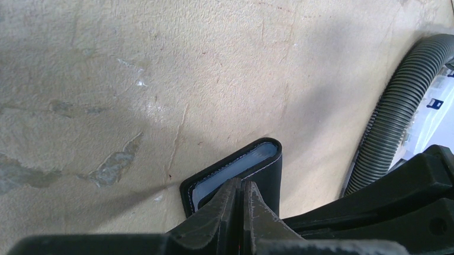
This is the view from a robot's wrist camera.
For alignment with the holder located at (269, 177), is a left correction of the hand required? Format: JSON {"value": false}
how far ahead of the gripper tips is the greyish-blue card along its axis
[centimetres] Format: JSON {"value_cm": 1.6}
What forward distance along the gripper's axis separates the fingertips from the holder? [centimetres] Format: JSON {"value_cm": 1.7}
